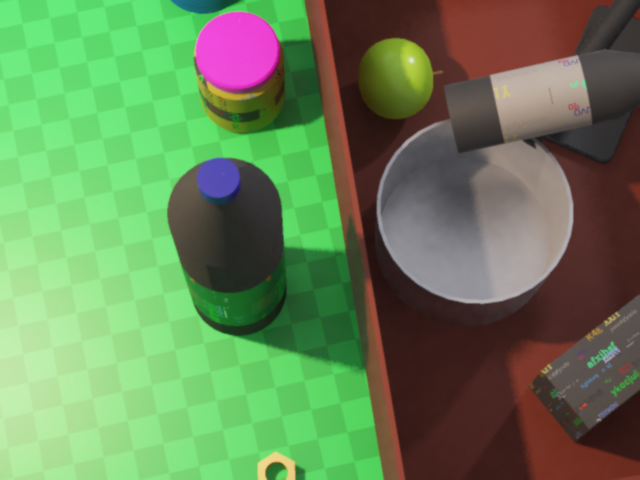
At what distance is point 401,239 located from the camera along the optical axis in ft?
4.286

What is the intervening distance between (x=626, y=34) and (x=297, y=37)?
31.8cm

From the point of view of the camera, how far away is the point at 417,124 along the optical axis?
1.344 meters

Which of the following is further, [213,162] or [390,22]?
[390,22]

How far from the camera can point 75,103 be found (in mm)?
1350

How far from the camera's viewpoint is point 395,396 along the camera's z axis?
1.268 m

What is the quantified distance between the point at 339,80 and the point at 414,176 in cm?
12.1

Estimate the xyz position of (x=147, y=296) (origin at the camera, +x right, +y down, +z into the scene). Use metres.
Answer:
(-0.158, 0.052, 1.296)

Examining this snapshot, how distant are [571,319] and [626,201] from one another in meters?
0.127

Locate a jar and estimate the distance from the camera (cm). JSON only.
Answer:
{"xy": [240, 72], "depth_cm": 124.5}

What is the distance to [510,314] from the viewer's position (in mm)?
1291

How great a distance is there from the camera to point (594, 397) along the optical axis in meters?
1.195

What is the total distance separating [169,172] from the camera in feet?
4.367

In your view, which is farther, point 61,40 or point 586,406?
point 61,40

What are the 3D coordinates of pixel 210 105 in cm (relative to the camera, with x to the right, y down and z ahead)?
(-10.1, -12.4, 129.9)

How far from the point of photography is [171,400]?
49.94 inches

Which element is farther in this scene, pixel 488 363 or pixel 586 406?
pixel 488 363

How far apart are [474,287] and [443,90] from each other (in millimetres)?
198
